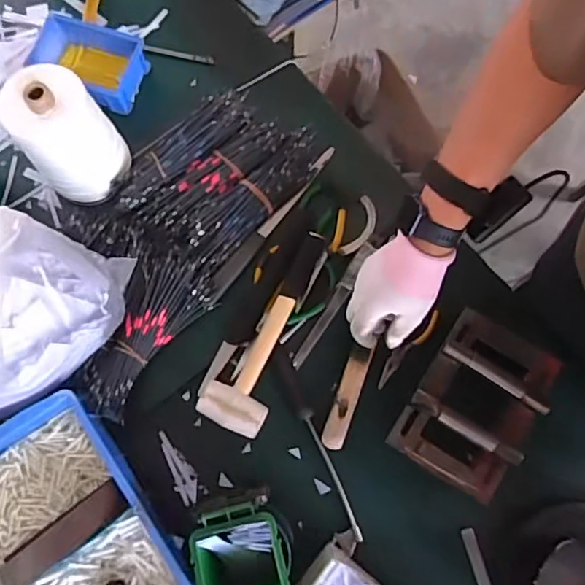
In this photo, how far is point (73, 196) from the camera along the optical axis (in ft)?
2.392

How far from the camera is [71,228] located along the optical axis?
2.309ft

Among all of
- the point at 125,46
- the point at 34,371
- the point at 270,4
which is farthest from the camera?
the point at 270,4

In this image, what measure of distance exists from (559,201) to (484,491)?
47.13 inches

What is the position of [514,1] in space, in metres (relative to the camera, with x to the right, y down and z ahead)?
(0.724, -0.950, 1.793)

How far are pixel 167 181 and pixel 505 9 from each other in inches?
61.29

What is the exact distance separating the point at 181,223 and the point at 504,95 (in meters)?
0.417

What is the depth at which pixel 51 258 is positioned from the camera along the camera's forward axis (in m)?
0.565

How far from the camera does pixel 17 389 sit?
56.8 centimetres

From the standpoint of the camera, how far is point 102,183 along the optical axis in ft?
2.359

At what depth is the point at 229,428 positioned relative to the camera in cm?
65.5

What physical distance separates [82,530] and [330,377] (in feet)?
1.062

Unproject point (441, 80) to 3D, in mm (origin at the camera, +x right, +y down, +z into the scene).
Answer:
(463, -657, 1707)

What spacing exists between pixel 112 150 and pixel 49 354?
284 millimetres

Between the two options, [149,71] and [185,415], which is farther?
[149,71]

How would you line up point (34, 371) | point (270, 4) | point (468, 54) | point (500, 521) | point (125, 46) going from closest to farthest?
point (34, 371) → point (500, 521) → point (125, 46) → point (270, 4) → point (468, 54)

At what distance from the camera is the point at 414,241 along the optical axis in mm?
540

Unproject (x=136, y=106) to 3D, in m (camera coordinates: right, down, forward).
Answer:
(-0.235, -0.282, 0.831)

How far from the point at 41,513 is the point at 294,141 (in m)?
0.552

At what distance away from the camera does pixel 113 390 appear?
65.1 centimetres

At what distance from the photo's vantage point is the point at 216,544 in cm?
55.1

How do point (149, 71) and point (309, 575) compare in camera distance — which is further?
point (149, 71)
